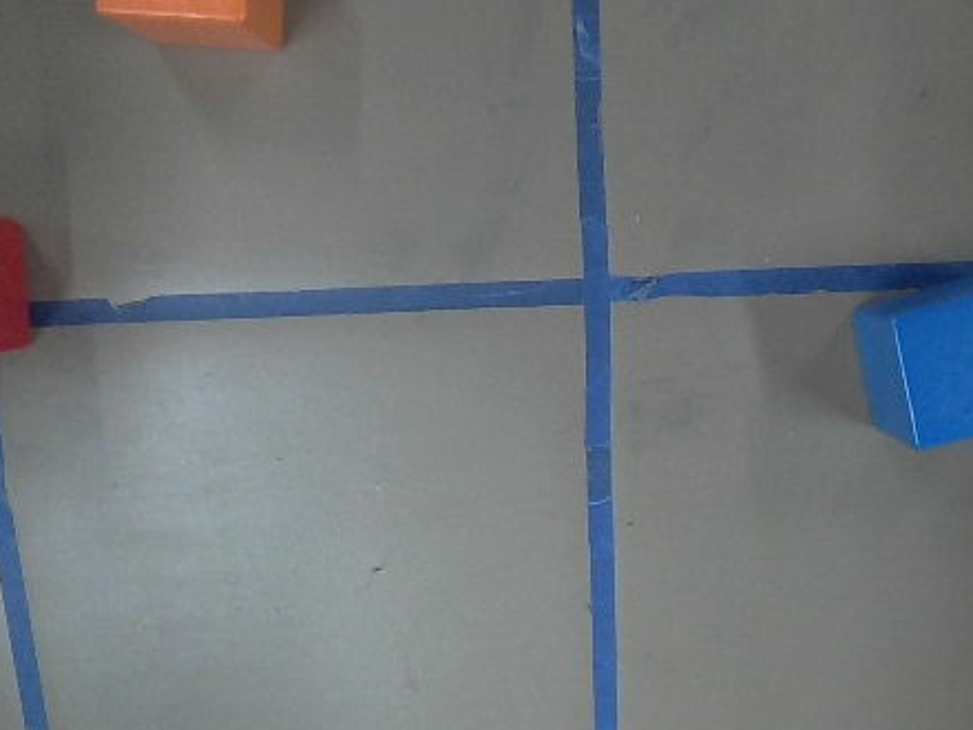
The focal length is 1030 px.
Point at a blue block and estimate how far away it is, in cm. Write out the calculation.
Position in the image: (949, 355)
Edges: (937, 288), (972, 437)
Size in the image = sqrt((972 - 937)^2 + (437 - 288)^2) = 153 px
True size: about 5.4 cm
Distance = focal length * true size / size in the image = 1030 * 5.4 / 153 = 36.4 cm
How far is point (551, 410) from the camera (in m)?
0.409
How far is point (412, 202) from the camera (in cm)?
39.1
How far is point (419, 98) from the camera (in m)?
0.382
